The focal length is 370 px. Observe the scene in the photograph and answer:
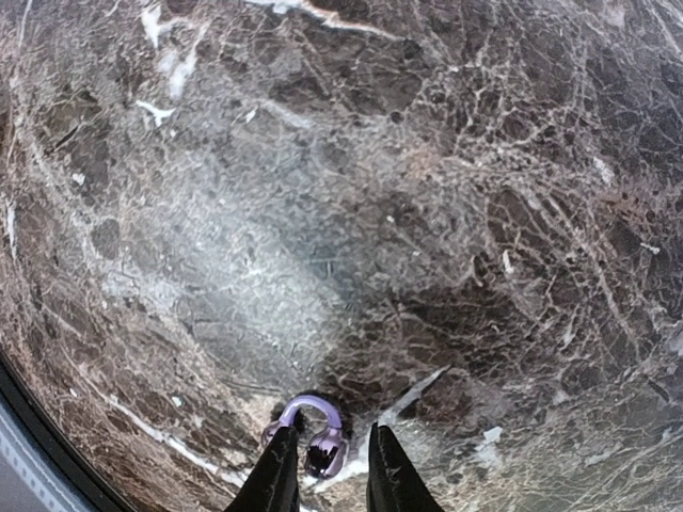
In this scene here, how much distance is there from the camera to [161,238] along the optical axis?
115 millimetres

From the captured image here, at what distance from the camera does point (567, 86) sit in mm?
81

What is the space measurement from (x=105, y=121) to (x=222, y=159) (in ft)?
0.185

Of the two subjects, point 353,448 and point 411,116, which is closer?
point 411,116

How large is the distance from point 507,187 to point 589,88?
0.041 metres

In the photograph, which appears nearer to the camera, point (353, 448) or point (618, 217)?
point (618, 217)

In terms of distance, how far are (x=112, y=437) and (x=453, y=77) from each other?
0.663 ft

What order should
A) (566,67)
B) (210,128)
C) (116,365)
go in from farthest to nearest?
(116,365) → (210,128) → (566,67)

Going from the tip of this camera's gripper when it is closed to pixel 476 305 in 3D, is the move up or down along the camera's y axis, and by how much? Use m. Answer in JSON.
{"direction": "up", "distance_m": 0.038}

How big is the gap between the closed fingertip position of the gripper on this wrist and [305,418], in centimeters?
2.3

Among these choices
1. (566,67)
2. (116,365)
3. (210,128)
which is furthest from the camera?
(116,365)

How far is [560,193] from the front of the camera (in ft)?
0.284

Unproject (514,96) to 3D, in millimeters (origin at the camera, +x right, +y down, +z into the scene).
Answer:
(50, -44, 85)

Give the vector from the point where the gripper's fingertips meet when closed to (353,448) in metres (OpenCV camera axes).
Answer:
(0.007, 0.013, 0.019)

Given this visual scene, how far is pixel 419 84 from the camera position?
0.090m

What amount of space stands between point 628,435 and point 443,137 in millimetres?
124

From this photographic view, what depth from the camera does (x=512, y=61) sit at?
0.273 ft

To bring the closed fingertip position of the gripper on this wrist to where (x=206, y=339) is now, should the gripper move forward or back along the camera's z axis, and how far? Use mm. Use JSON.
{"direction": "forward", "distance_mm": 24}

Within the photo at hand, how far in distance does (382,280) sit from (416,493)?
0.057m

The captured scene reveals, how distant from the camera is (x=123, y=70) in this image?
108 millimetres

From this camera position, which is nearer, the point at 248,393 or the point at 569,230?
the point at 569,230

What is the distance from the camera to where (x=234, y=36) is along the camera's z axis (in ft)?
0.322

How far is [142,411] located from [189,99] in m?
0.124

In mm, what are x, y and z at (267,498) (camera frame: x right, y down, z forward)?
(-13, 47, 61)

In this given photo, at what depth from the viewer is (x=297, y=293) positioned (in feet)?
0.352

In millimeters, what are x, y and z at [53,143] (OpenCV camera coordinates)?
(-119, -49, 121)

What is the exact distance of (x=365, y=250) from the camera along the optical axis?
0.101 metres
